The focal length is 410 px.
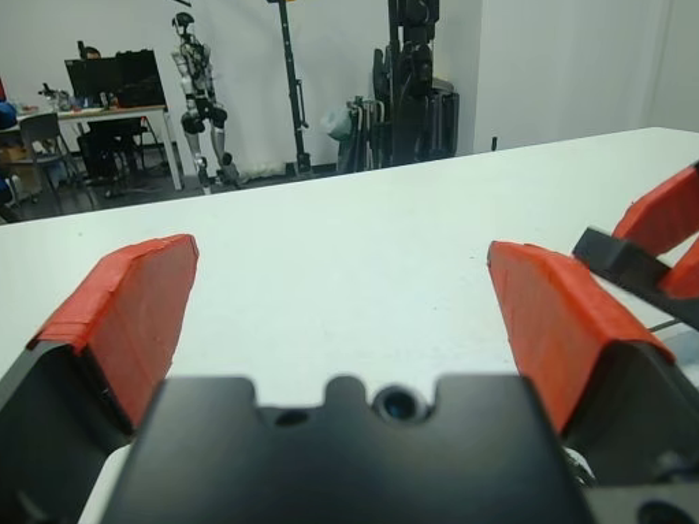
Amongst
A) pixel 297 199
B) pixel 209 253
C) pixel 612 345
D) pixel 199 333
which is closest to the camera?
pixel 612 345

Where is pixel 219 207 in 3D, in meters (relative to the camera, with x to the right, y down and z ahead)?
(-0.166, -0.069, 0.527)

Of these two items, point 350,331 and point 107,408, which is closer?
point 107,408

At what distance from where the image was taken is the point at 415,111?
1.912 m

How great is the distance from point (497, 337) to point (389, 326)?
0.073 m

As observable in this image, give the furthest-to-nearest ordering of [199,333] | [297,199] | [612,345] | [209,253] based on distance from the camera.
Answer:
[297,199] > [209,253] > [199,333] > [612,345]

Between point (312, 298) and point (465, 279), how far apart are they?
0.132 metres

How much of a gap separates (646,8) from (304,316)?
265.9 centimetres

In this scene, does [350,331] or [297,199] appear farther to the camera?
[297,199]

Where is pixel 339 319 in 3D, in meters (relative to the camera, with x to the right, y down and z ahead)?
(-0.007, 0.042, 0.295)

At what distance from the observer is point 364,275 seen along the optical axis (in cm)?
35.6

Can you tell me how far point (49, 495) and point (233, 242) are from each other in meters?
0.366

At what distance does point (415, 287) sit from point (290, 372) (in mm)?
137

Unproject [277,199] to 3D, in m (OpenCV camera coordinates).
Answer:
(-0.097, -0.084, 0.558)

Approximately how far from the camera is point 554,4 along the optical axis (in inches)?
79.99

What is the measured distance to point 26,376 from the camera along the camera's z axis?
63 millimetres

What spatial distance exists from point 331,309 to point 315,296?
2.4cm

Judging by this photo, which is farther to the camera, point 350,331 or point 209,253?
point 209,253

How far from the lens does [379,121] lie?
214.9cm

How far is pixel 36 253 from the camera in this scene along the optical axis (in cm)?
43.4

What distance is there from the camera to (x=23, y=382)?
0.206ft

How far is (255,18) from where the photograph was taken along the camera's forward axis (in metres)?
2.297

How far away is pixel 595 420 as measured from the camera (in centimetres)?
7.8
